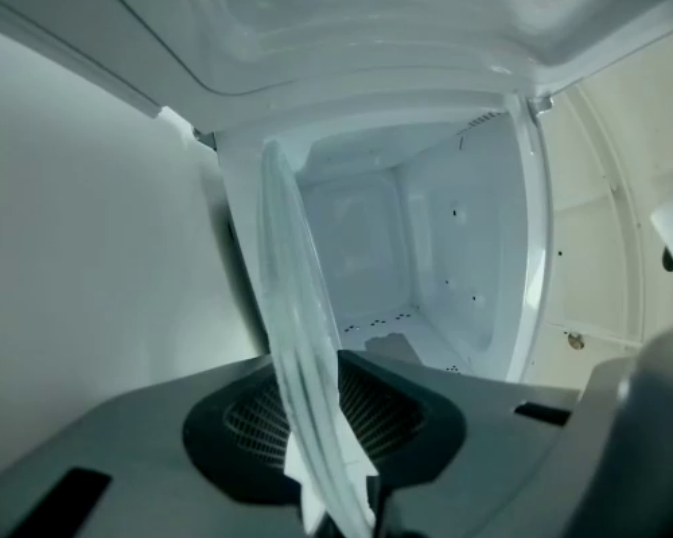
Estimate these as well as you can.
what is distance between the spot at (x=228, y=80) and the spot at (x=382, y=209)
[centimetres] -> around 33.6 centimeters
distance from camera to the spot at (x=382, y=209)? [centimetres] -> around 36.1 centimeters
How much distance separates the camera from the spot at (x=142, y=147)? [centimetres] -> around 6.3 centimeters
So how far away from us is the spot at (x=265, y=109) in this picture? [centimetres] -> around 7.7 centimeters
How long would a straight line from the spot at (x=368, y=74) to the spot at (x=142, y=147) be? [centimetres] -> around 11.4 centimeters
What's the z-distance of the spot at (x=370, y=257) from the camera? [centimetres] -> around 38.7 centimeters
